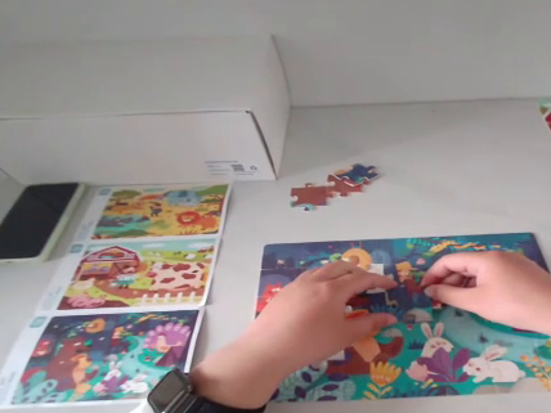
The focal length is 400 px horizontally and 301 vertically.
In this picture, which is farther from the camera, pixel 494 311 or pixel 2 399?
pixel 2 399

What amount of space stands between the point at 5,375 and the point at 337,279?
0.349m

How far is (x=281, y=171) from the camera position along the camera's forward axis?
0.595 meters

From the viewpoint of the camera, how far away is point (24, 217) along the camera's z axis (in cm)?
60.9

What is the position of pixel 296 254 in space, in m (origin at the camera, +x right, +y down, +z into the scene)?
(0.023, 0.071, 0.466)

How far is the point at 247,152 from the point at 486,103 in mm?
410

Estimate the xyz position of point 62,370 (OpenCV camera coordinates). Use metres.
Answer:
(-0.204, 0.210, 0.405)

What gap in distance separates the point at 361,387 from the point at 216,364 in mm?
134

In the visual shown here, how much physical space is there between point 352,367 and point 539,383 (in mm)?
169

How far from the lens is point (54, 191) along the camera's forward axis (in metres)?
0.644

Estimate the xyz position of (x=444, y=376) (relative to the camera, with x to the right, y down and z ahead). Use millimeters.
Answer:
(145, 196, 305)

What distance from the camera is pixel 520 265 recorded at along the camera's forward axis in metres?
0.294

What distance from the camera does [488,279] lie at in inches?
11.98

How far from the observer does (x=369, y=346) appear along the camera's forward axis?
0.349 meters

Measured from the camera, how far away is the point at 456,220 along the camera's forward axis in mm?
463

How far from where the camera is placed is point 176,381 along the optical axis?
11.14 inches

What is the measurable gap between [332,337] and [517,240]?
27.3 cm

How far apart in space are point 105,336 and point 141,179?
0.295m

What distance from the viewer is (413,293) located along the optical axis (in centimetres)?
37.0
